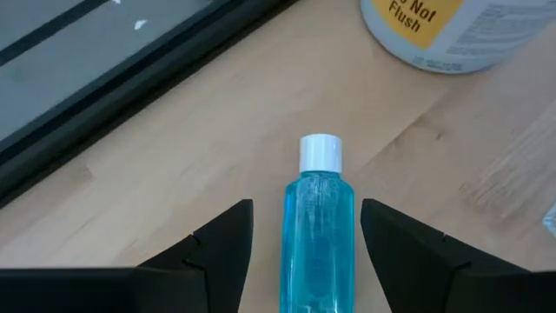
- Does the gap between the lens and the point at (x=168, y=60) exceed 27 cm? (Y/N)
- N
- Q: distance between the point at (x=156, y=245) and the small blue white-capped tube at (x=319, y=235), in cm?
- 8.6 cm
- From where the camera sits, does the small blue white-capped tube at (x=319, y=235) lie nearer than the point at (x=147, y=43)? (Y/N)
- Y
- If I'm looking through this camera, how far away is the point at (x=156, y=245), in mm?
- 148 mm
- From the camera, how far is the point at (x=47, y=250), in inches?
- 5.8 in
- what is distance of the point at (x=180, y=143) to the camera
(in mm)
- 162 mm
